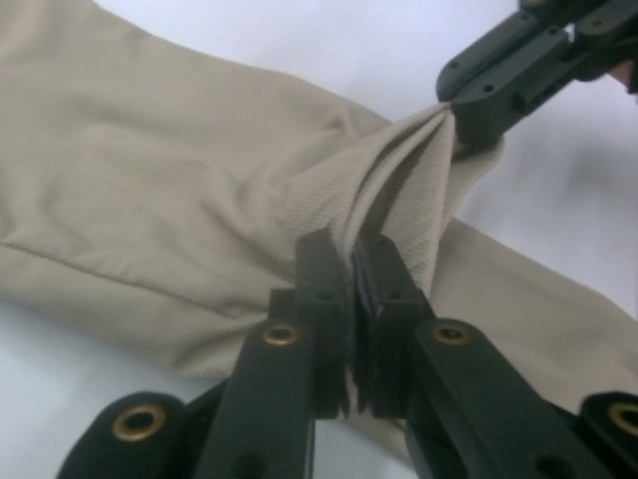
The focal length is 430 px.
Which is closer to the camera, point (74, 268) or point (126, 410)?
point (126, 410)

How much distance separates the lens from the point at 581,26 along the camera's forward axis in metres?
0.15

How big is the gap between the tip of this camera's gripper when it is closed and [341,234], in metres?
0.01

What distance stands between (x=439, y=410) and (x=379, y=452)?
0.10 m

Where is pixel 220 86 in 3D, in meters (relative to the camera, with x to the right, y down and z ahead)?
(-0.052, -0.081, 0.227)

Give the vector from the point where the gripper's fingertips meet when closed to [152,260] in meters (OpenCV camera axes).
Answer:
(-0.064, 0.000, 0.037)

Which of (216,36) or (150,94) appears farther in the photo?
(216,36)

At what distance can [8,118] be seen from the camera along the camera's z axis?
18.4 cm

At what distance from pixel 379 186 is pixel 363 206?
0.039 ft

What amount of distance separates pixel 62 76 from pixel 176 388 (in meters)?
0.17

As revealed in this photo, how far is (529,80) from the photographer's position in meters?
0.15

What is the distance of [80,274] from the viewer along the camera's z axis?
0.14 meters

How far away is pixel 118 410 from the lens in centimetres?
5.6

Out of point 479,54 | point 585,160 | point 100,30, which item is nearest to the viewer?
point 479,54

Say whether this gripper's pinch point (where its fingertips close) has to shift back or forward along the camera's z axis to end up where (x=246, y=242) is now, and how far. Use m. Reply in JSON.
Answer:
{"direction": "forward", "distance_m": 0.052}

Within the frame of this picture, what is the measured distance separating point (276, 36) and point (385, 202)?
19.9 centimetres

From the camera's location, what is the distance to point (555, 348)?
0.615 ft

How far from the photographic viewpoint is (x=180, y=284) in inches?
5.64

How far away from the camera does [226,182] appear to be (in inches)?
7.25

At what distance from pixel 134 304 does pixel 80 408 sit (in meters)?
0.04

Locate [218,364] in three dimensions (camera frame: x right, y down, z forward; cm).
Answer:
(-3.3, 4.1, 13.9)

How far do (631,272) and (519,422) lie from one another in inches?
8.57

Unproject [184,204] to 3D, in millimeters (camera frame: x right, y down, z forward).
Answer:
(-56, -14, 177)

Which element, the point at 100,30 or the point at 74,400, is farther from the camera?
the point at 100,30

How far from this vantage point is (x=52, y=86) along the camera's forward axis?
0.20 meters

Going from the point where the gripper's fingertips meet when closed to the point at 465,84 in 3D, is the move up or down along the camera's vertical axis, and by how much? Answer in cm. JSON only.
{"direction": "up", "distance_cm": 6.3}

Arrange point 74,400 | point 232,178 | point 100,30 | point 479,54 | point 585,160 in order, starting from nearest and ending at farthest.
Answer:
point 74,400 < point 479,54 < point 232,178 < point 100,30 < point 585,160
